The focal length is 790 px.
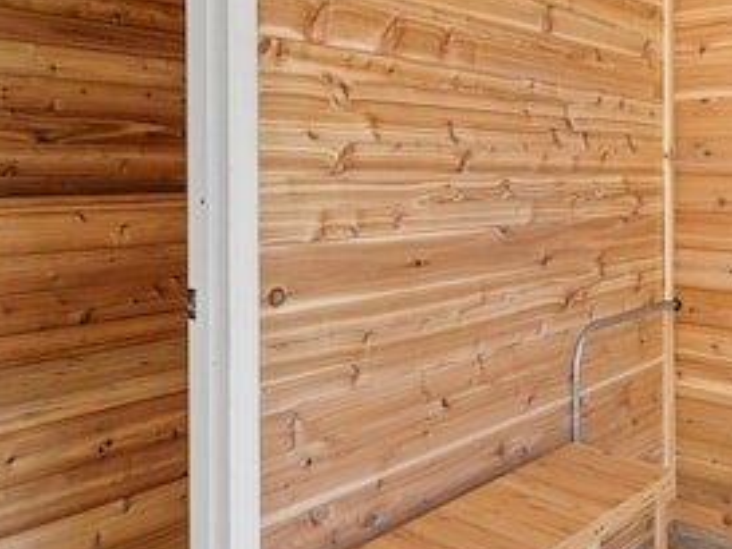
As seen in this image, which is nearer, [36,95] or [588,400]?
[588,400]

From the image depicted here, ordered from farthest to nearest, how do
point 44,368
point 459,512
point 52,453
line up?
point 44,368
point 52,453
point 459,512

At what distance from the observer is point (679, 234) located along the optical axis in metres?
2.58

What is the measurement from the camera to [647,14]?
7.88 feet

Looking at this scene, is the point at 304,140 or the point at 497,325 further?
the point at 497,325

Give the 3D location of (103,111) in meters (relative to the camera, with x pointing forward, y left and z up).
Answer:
(3.01, 0.97, 0.62)

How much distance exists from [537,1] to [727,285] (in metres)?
1.17

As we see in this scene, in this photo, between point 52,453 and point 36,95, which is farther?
point 36,95

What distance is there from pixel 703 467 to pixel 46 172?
2.50m

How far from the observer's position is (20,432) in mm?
2214

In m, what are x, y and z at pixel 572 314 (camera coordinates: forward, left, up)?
(2.26, -0.60, -0.11)

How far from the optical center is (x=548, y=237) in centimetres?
214

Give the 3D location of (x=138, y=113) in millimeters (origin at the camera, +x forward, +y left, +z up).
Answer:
(3098, 866, 633)

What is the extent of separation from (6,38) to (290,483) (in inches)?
78.6

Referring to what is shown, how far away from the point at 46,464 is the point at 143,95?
1456mm

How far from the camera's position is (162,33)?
3.10 metres

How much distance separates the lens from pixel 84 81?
9.71 ft

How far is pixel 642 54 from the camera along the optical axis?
7.87ft

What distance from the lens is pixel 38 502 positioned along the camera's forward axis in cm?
226

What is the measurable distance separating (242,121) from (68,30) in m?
1.79

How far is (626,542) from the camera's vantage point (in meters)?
2.51

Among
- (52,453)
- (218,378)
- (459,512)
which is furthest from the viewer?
(52,453)

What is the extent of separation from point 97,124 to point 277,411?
1844 millimetres
